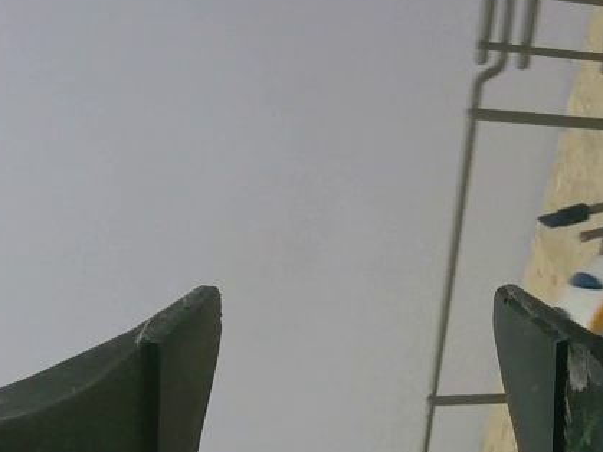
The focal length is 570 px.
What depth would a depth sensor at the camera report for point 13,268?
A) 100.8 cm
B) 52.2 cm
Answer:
B
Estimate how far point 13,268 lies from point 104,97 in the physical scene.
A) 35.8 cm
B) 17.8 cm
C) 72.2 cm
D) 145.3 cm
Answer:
B
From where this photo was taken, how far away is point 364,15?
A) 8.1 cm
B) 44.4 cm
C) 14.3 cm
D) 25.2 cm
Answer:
B
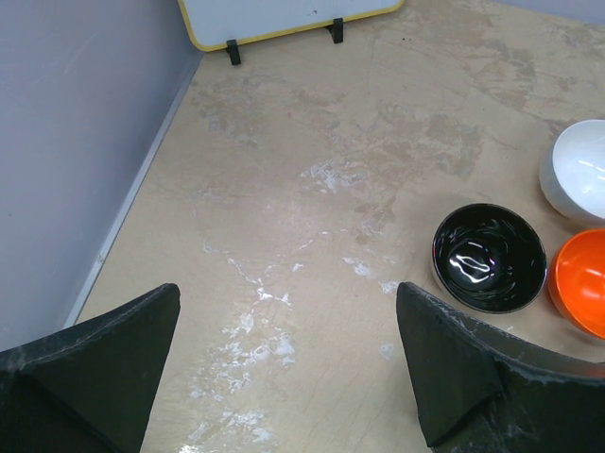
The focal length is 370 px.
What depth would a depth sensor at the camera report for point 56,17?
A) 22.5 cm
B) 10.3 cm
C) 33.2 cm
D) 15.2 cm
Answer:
C
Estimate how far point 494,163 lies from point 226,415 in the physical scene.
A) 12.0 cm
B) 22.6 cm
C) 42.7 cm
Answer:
C
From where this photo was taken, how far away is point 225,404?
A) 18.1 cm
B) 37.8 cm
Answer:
B
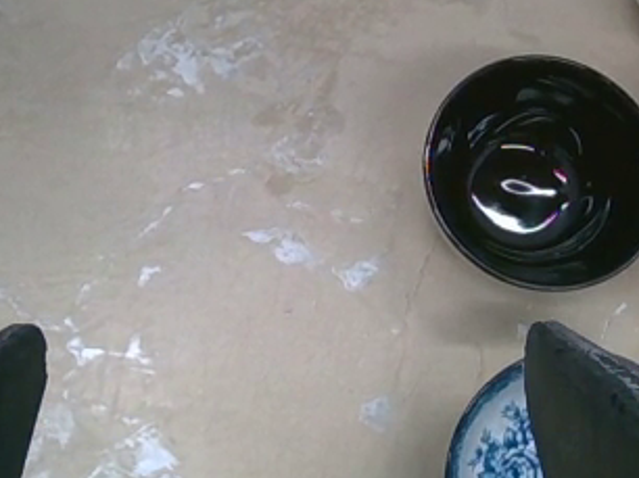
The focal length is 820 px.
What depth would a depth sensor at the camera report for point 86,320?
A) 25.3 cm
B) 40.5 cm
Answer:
B
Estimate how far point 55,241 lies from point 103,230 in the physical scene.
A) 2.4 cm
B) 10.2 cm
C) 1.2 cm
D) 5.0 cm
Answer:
A
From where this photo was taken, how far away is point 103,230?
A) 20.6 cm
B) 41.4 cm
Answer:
B
